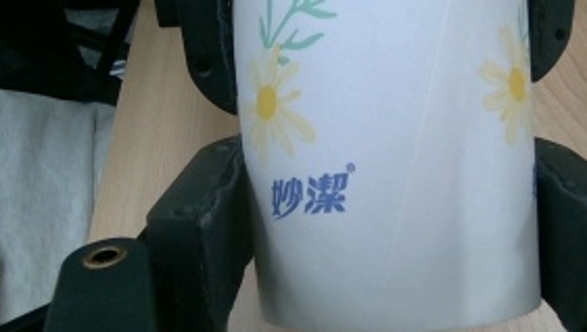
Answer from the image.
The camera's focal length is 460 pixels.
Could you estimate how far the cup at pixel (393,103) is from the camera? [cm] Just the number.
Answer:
6.6
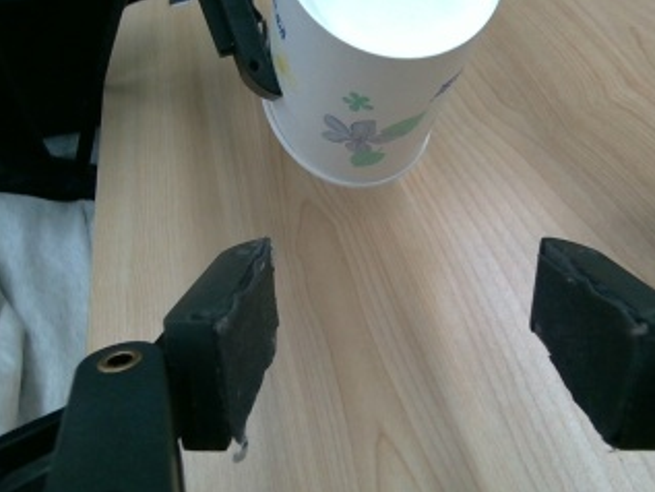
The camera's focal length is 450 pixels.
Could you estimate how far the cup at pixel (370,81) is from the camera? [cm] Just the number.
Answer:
11.7
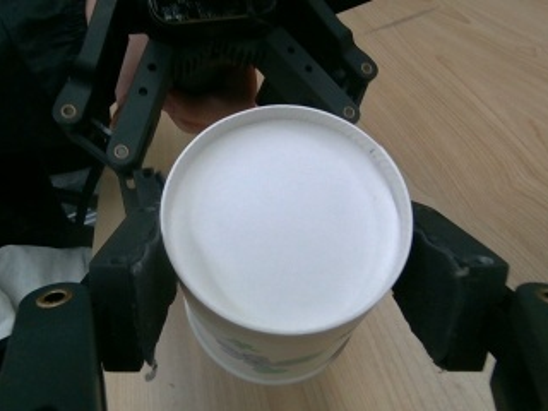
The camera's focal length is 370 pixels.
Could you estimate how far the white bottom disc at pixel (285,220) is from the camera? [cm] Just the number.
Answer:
7.9
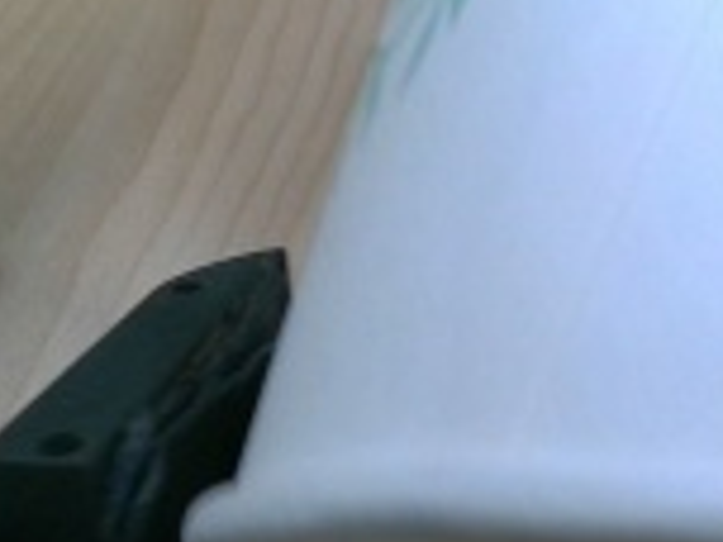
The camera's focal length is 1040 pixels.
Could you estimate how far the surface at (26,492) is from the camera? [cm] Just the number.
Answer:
7.1
